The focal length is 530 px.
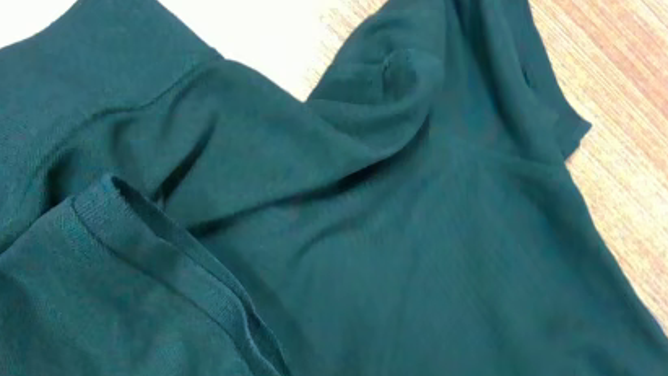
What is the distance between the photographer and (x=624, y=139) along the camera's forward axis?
352mm

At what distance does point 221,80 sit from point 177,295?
3.90 inches

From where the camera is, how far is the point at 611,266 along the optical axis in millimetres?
299

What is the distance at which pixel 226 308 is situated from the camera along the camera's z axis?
205mm

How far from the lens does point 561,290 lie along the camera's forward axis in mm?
298

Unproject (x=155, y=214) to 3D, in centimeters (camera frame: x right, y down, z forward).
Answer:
(-6.7, 1.0, 19.6)

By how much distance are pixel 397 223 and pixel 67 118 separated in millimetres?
160

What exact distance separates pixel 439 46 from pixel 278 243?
0.128 m

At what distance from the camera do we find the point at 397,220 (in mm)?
274

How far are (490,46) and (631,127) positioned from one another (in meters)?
0.127

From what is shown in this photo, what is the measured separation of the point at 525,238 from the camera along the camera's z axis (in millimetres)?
298

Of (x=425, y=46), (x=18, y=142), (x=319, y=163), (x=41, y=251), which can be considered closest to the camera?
(x=41, y=251)

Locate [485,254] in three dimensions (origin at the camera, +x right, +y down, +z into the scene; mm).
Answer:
(82, 36, 287)

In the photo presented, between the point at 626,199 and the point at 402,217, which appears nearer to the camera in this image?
the point at 402,217

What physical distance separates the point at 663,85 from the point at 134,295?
0.374 meters

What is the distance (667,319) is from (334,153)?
23.7cm

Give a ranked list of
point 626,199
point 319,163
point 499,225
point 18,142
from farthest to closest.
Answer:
point 626,199, point 499,225, point 319,163, point 18,142

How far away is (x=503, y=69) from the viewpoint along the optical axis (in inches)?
11.88

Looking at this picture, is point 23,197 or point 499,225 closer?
point 23,197

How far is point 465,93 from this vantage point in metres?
0.307

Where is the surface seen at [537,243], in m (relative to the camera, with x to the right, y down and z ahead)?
(0.114, 0.031, 0.299)

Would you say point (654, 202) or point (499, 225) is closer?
point (499, 225)

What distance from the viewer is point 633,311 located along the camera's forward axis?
30.2cm
